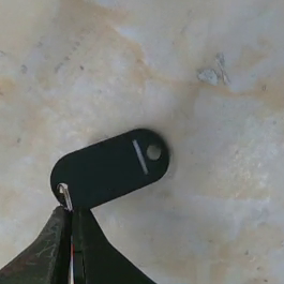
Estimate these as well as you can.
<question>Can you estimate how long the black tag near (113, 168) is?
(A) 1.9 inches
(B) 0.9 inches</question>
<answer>A</answer>
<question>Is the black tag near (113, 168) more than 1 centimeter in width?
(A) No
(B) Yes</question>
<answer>B</answer>
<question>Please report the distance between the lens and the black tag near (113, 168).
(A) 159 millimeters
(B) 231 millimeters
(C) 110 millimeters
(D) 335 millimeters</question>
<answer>A</answer>
